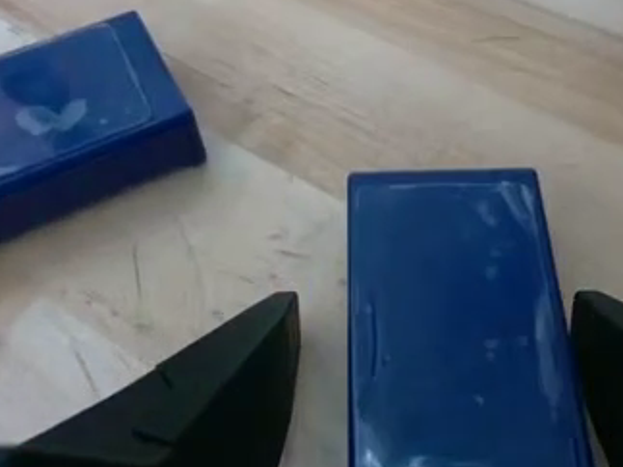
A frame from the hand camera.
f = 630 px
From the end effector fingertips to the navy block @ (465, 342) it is 0.7 inches.
